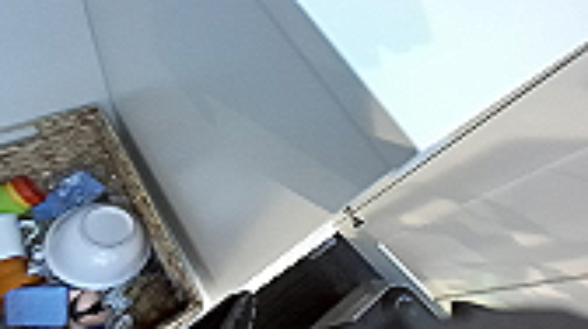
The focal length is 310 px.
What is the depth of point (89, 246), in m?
0.591
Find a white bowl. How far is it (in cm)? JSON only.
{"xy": [96, 246], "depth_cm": 59.3}
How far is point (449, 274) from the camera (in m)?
0.712
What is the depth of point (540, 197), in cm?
47.1
